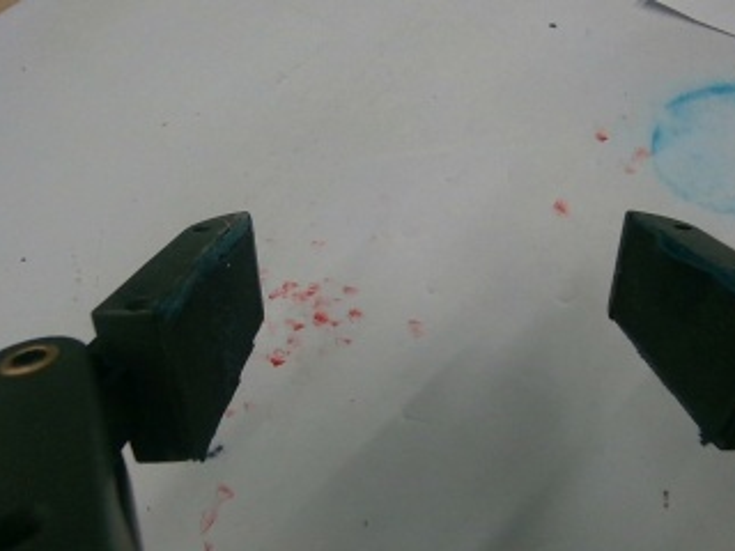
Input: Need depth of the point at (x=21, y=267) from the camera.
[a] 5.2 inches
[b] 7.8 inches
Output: b
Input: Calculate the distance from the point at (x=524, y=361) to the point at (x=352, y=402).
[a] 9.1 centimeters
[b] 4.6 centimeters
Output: b
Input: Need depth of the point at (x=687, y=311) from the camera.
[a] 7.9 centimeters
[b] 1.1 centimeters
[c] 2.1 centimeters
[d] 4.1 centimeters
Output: a
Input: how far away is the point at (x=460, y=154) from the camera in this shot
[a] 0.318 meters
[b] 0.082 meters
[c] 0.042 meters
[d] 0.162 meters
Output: d
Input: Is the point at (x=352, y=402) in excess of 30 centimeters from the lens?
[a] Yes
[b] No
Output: b
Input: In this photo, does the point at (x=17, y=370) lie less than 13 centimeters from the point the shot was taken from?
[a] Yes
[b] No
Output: a
